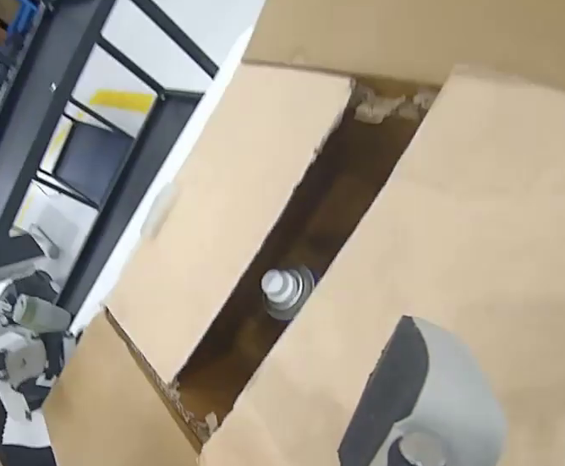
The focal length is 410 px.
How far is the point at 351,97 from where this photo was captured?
0.265 m

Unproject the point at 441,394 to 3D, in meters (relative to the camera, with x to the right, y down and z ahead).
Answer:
(0.031, 0.031, 0.081)

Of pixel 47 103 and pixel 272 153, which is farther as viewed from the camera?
pixel 47 103

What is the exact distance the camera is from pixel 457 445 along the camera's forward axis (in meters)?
0.078

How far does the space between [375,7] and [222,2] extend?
5.904 ft

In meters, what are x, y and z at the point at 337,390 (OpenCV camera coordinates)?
(0.027, 0.077, 0.197)

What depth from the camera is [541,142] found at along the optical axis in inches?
7.52

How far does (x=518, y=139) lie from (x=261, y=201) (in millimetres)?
141

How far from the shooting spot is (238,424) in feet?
0.707

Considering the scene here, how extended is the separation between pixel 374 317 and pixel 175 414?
143mm

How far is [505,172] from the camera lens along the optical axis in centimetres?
19.5

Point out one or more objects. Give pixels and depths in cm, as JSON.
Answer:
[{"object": "grey-white bottle cap", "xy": [286, 288], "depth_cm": 29.1}]

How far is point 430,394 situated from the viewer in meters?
0.080

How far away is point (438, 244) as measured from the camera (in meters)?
0.199

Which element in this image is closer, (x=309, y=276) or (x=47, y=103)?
(x=309, y=276)

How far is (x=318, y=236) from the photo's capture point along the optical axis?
1.216ft

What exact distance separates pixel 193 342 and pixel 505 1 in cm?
24.8

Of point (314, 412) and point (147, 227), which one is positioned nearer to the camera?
point (314, 412)
